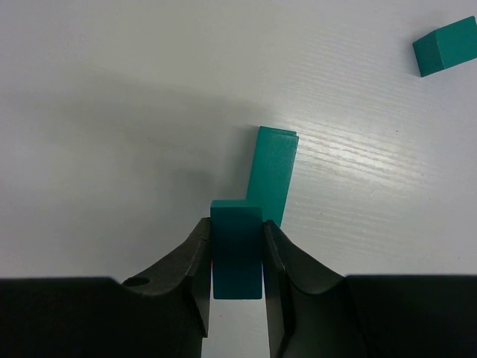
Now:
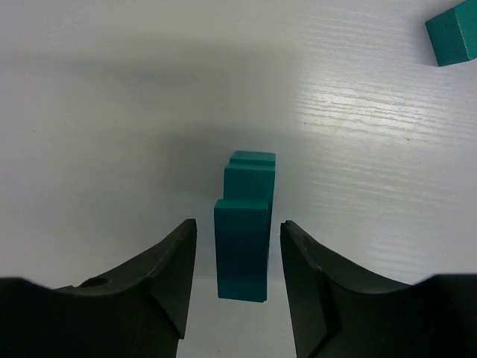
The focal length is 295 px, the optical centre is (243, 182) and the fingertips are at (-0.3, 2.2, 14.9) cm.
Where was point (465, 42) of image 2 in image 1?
[441, 56]
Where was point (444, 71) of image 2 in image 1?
[424, 80]
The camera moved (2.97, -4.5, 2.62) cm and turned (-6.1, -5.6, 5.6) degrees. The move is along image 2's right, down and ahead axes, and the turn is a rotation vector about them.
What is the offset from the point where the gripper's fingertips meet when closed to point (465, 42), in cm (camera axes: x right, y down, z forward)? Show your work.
In image 1: (441, 56)
Lens distortion: small
Corrected for the turn = (441, 56) rotated by (6.1, 5.6, -5.6) degrees = (483, -18)
Parallax in y = -18 − 42 = -60 px
Pixels from centre = -18 − 182 = -200 px
Depth = (focal length × move down − pixels from centre × move ahead) ÷ parallax = (295 × (-4.5) − (-200) × 2.62) ÷ (-60) = (-1327.5 − (-524)) ÷ (-60) = -803.5 ÷ (-60) = 13.4 cm
Right of the camera ≈ 10.2 cm
Down from the camera ≈ -6.5 cm
From the fingertips = (right, down, depth) − fingertips = (10.2, -6.5, 13.4) − (-0.3, 2.2, 14.9) = (10.5, -8.7, -1.5) cm
Is that point where the fingertips would close? no
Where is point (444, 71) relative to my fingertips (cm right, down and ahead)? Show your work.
In image 1: (424, 80)
Lens distortion: small
Corrected for the turn = (424, 80) rotated by (6.1, 5.6, -5.6) degrees = (463, 14)
Parallax in y = 14 − 71 = -57 px
Pixels from centre = 14 − 182 = -168 px
Depth = (focal length × move down − pixels from centre × move ahead) ÷ parallax = (295 × (-4.5) − (-168) × 2.62) ÷ (-57) = (-1327.5 − (-440.16)) ÷ (-57) = -887.34 ÷ (-57) = 15.6 cm
Right of the camera ≈ 10.8 cm
Down from the camera ≈ -6.0 cm
From the fingertips = (right, down, depth) − fingertips = (10.8, -6.0, 15.6) − (-0.3, 2.2, 14.9) = (11.1, -8.2, 0.7) cm
Is that point where the fingertips would close? no
